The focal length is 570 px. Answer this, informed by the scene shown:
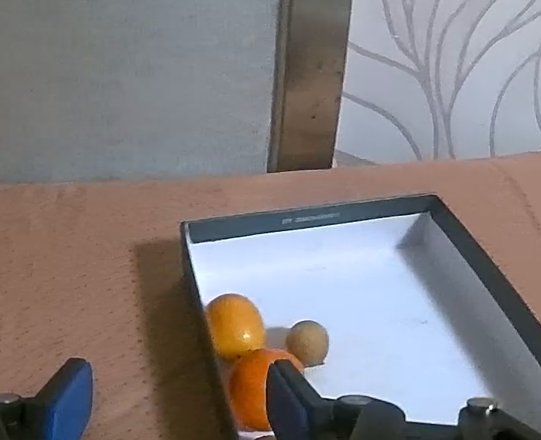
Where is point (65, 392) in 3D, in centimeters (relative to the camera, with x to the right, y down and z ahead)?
(-4.4, 3.8, 11.6)

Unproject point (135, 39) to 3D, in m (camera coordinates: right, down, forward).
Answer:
(-0.101, -0.140, 0.420)

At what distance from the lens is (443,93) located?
1.937 feet

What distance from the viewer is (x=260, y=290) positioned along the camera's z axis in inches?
13.52

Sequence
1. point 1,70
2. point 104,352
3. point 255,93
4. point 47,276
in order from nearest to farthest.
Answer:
point 104,352
point 47,276
point 1,70
point 255,93

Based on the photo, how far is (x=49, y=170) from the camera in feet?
1.524

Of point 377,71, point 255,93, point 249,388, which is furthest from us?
point 377,71

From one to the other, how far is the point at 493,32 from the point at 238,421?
0.495 meters

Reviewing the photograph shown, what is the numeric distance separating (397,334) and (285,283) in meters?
0.075

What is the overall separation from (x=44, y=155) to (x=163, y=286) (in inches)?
7.64

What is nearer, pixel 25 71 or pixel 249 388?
pixel 249 388

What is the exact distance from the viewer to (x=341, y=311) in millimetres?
336

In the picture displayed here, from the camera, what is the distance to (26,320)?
30.7cm

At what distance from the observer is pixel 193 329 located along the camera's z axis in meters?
0.316

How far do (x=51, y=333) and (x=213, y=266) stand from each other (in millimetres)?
104

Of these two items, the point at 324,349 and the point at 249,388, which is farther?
the point at 324,349

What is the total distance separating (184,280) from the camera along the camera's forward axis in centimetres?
34.5

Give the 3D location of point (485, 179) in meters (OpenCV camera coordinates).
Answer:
(0.192, -0.037, 0.485)

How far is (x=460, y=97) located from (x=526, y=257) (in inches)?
10.06

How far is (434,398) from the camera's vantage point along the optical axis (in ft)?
0.948

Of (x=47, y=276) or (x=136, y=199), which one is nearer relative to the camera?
(x=47, y=276)

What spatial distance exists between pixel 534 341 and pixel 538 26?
42.7 cm

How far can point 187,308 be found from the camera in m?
0.329
